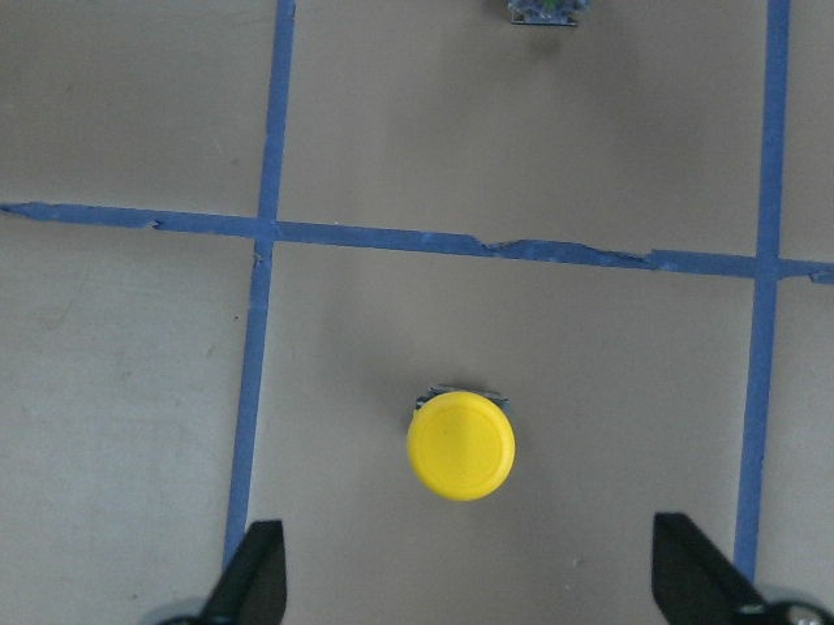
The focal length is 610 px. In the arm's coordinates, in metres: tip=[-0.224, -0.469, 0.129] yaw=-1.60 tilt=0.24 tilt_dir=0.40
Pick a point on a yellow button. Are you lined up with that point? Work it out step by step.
Yellow button: pixel (461, 442)
Going straight down, the gripper lands at: (472, 475)
Gap right in the picture ≈ -0.003 m
Gap up in the picture ≈ 0.013 m
Picture right, in the arm's axes = (cos(yaw), sin(yaw)) = (cos(-1.60), sin(-1.60)) = (-0.029, -1.000)
Picture up, in the arm's axes = (-sin(yaw), cos(yaw)) = (1.000, -0.029)
Move = gap right · picture right + gap up · picture up = -0.003 · (-0.029, -1.000) + 0.013 · (1.000, -0.029) = (0.013, 0.003) m
Target = tip + move = (-0.224, -0.469) + (0.013, 0.003) = (-0.211, -0.466) m
Length of the move = √(0.013² + 0.003²) = 0.013 m
Lined up (within 0.02 m)? 0.013 < 0.02, so yes
